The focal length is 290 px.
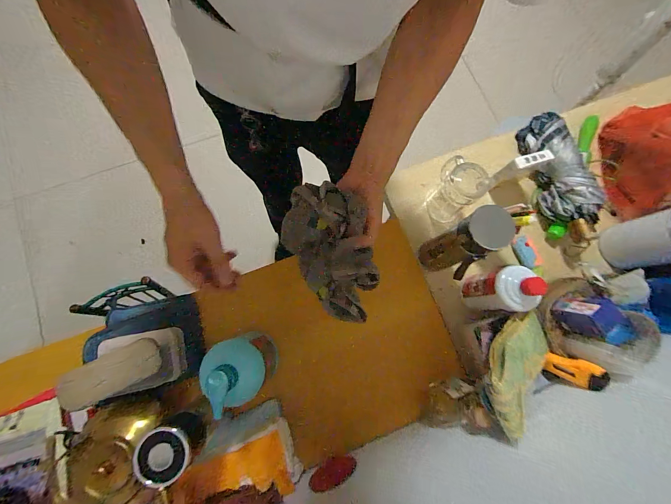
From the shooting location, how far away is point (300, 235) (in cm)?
42.7

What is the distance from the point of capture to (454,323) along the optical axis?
584mm

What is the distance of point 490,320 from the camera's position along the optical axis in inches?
21.21

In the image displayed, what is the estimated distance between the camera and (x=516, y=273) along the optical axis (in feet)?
1.604

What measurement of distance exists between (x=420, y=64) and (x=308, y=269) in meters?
0.304

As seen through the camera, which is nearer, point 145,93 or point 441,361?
point 145,93

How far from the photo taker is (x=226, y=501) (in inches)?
18.12

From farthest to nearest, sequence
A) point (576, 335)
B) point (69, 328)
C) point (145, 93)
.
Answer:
point (69, 328), point (576, 335), point (145, 93)

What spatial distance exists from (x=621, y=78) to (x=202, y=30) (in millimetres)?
1386

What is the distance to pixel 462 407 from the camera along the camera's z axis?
0.516 m

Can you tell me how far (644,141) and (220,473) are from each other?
3.590 ft

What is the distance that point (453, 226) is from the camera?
648 millimetres

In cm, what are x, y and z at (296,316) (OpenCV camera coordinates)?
(-9.0, 15.0, 68.0)

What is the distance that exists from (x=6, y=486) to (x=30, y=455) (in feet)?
0.161

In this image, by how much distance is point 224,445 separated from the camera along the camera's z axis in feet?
1.644

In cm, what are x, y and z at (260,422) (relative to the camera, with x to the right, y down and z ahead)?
(-14.0, 31.7, 54.2)

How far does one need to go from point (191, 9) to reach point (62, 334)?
3.209 ft

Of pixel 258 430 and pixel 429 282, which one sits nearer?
pixel 258 430

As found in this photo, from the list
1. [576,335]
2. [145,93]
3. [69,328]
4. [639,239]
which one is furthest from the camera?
[69,328]

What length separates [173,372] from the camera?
0.523 meters

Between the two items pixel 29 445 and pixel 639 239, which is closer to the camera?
pixel 29 445

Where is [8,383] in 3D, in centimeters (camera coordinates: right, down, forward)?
(-78.1, 31.4, 69.6)

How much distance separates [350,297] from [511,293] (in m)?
0.277
